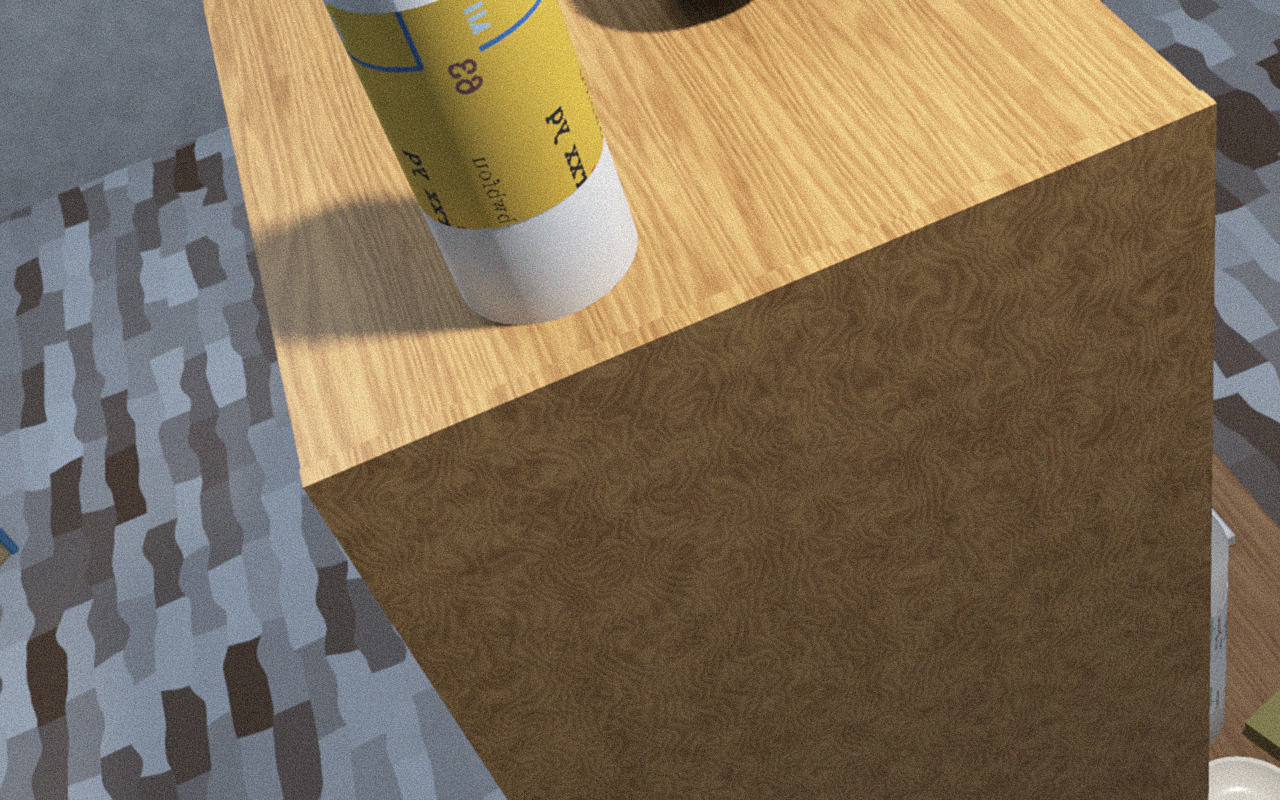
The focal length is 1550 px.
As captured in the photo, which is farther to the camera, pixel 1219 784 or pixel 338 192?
pixel 1219 784

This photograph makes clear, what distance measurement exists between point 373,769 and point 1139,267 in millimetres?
1989

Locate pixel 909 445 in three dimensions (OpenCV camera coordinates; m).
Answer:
(0.091, 0.015, 0.525)

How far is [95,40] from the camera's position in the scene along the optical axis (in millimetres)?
3414

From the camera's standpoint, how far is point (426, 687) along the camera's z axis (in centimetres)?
239.2

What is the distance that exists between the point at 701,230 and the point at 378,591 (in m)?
0.154

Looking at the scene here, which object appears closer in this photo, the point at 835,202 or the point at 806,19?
the point at 835,202

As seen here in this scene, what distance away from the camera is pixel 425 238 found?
521 mm

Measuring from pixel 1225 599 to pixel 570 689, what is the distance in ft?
1.727

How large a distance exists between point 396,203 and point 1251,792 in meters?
0.731

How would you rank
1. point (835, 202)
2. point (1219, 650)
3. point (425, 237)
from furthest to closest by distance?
point (1219, 650)
point (425, 237)
point (835, 202)

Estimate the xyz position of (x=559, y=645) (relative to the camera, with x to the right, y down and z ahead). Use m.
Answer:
(-0.028, 0.085, 0.539)

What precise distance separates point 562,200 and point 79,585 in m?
2.515

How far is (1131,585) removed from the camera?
62.3cm

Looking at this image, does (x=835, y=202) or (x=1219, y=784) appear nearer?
(x=835, y=202)

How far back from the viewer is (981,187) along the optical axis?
1.530ft

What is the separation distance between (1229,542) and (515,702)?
734 millimetres

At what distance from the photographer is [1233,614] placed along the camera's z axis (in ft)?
3.559

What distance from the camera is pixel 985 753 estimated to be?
2.217 feet

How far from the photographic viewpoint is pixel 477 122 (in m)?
0.422

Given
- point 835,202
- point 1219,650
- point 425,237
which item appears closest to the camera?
point 835,202

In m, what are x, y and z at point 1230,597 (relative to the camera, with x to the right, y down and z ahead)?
(0.417, 0.139, 1.094)

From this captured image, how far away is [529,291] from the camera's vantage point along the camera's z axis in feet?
1.534
